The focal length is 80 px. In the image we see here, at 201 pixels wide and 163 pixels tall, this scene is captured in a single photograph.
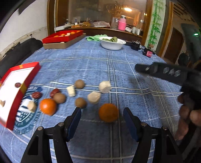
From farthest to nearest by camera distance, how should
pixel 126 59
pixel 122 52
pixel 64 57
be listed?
pixel 122 52, pixel 126 59, pixel 64 57

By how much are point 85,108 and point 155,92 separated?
20.1cm

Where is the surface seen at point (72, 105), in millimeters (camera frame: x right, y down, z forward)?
(-60, 34, 149)

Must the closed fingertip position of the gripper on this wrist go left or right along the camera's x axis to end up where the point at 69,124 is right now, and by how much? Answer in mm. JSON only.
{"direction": "left", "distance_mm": 34}

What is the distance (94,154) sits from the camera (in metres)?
0.090

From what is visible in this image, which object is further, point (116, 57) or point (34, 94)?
point (116, 57)

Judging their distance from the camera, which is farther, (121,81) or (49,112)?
(121,81)

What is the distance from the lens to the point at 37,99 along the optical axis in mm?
146

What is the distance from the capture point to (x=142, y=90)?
0.193m

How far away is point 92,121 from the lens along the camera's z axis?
0.433 ft

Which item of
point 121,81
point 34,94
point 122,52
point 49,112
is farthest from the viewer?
point 122,52

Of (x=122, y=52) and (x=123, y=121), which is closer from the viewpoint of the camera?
(x=123, y=121)

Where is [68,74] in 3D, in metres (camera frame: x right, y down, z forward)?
(-0.096, -0.044, 0.213)

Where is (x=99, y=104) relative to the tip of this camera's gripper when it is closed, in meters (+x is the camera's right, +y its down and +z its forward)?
(-0.004, -0.002, 0.026)

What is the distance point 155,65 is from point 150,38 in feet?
3.283

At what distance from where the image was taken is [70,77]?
202mm

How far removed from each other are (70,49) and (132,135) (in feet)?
1.434

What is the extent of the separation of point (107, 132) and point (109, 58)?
0.271 m

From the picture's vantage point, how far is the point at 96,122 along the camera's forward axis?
5.17 inches

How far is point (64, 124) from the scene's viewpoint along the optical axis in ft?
0.233

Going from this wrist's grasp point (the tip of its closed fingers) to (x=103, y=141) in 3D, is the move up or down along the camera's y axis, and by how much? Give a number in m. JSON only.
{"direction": "down", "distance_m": 0.053}

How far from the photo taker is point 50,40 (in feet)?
1.128

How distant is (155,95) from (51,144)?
274 millimetres

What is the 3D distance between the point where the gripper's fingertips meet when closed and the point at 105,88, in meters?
0.051

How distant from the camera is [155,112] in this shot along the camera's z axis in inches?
5.73

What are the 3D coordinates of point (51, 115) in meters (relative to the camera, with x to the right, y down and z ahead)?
(-0.097, 0.051, 0.123)

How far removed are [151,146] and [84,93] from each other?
0.186 meters
